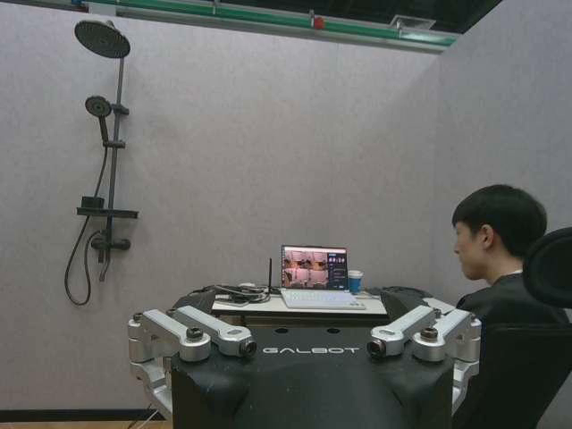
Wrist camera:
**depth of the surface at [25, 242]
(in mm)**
~1828 millimeters

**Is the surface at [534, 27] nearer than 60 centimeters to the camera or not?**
Nope

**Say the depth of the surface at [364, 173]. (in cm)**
~205.4 centimeters

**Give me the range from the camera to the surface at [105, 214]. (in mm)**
~1764 millimeters

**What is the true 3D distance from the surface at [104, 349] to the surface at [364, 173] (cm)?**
~174.4 centimeters

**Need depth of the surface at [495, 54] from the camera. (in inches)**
~64.7 inches

